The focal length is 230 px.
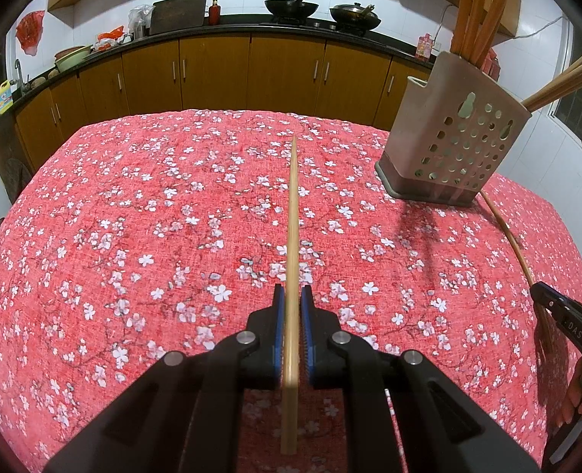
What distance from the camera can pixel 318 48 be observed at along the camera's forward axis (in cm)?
90.1

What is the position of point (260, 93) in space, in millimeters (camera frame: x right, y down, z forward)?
(-165, -780, 1095)

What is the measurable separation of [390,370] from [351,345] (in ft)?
0.05

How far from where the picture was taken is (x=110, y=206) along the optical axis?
156 millimetres

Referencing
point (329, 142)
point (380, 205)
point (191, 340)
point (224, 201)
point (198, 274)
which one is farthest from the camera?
point (329, 142)

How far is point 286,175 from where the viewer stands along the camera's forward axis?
0.20 m

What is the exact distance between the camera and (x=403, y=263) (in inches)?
6.16

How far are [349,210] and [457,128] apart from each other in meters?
0.12

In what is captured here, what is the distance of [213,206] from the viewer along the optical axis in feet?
0.55

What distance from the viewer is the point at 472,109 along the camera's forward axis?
0.12 metres

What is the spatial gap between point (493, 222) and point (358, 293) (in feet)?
0.77

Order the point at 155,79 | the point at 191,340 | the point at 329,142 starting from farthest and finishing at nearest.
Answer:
the point at 155,79 > the point at 329,142 > the point at 191,340

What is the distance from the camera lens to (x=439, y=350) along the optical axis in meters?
0.12

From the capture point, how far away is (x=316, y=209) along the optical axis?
18.0 centimetres

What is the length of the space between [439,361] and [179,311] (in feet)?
0.53

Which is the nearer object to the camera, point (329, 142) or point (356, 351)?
point (356, 351)

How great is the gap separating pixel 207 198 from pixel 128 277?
8.5 cm

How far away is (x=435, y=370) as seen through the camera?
5.5cm

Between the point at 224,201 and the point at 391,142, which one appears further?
the point at 391,142

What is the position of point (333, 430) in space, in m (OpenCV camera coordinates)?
(0.021, 0.097, 0.085)

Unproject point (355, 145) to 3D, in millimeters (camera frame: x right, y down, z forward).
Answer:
(77, -108, 256)
